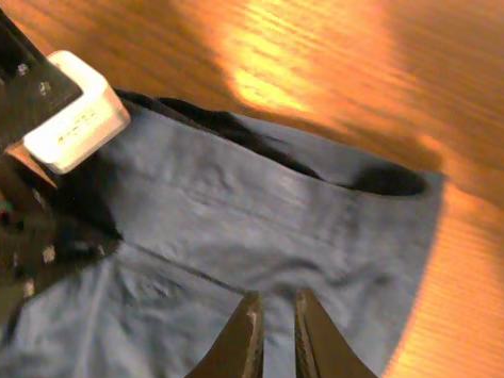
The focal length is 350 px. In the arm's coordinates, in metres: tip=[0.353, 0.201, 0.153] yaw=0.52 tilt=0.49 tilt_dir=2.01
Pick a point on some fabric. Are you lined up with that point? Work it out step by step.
Fabric: pixel (247, 207)
Where the gripper would land: (267, 250)
Error right in the image ~ -0.015 m
Error up in the image ~ 0.033 m
Image right, in the arm's axes = (cos(yaw), sin(yaw)) = (cos(0.52), sin(0.52)) = (0.868, 0.497)
Image up, in the arm's axes = (-sin(yaw), cos(yaw)) = (-0.497, 0.868)
Move = error right * image right + error up * image up = -0.015 * (0.868, 0.497) + 0.033 * (-0.497, 0.868) = (-0.029, 0.021) m
Goal = tip + move = (0.353, 0.201) + (-0.029, 0.021) = (0.324, 0.222) m
Length of the move = sqrt((-0.029)**2 + 0.021**2) = 0.036 m
Lined up (within 0.02 m)? 0.036 >= 0.02, so no
